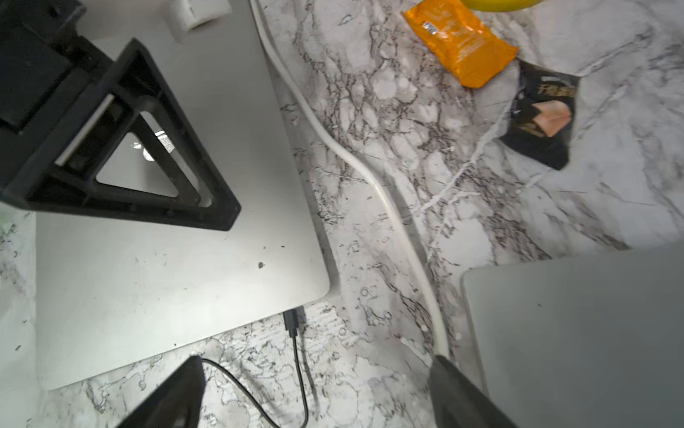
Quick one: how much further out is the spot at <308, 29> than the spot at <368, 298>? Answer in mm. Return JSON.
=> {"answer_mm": 68}
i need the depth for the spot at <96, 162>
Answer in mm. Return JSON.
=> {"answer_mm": 102}
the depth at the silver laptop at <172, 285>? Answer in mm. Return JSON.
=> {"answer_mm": 194}
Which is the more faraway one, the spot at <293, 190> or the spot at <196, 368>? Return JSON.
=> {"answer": "spot at <293, 190>"}
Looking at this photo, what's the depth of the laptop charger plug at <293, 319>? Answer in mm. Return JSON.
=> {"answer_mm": 196}
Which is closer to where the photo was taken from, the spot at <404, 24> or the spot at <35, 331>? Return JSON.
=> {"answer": "spot at <35, 331>"}
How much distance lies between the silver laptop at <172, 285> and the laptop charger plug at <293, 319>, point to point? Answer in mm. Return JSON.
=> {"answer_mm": 93}
